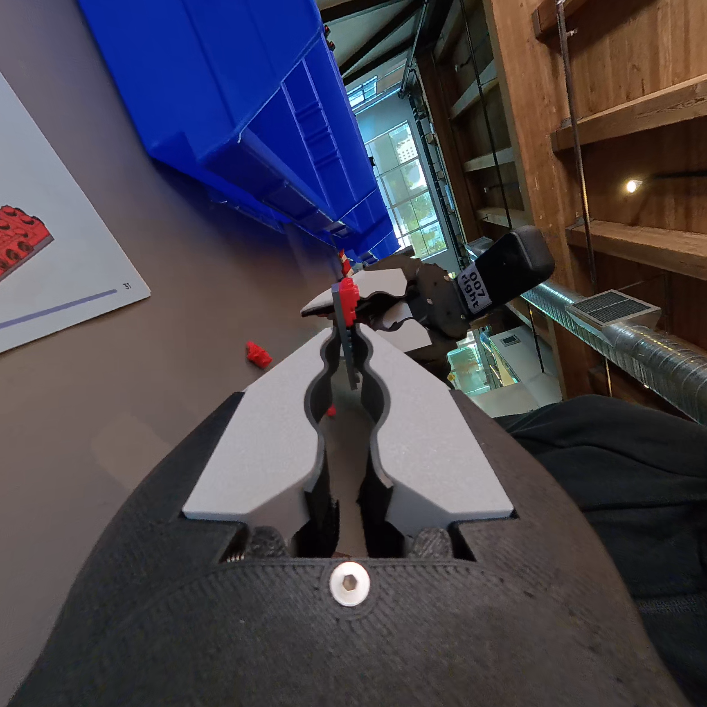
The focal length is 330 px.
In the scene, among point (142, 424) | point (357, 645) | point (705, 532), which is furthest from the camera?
point (705, 532)

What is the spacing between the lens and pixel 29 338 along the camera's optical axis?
9.1 centimetres

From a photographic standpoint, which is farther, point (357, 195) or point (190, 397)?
point (357, 195)

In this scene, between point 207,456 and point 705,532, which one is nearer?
point 207,456

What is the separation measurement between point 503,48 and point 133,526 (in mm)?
5533

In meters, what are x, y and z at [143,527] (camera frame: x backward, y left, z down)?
(-0.060, 0.040, 0.033)

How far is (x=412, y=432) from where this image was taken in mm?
81

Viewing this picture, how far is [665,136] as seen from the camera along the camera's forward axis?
3.06 m

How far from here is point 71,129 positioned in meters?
0.13

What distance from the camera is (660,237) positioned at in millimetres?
3280

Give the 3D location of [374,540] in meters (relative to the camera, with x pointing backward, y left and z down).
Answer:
(-0.265, -0.017, 0.154)

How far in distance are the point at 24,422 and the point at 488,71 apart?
667.8cm

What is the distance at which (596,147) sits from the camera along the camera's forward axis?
12.875 feet

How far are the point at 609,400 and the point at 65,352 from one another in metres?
0.49

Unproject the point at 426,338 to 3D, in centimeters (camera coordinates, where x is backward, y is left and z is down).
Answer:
(-27.1, -5.9, -1.1)

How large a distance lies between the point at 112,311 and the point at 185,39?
128 millimetres

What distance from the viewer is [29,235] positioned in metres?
0.10

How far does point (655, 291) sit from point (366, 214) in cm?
465.0

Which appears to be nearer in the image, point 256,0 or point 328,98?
point 256,0

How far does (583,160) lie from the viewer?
13.715ft

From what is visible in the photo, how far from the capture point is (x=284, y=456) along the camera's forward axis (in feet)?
0.24

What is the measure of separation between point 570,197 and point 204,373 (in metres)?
5.65

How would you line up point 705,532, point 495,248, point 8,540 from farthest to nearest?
1. point 705,532
2. point 495,248
3. point 8,540
